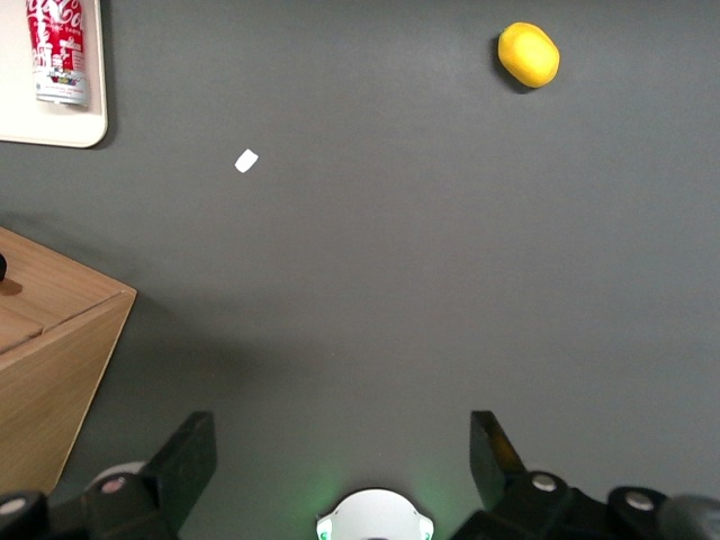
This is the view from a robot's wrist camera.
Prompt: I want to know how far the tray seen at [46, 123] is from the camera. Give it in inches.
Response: 21.4 in from the camera.

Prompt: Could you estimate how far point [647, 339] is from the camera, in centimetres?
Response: 63.3 cm or so.

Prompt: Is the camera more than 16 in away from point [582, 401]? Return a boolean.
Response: True

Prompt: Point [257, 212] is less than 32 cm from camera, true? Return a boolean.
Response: False

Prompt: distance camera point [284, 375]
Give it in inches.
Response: 24.9 in from the camera.

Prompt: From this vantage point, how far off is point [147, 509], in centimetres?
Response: It's 8.5 cm away.

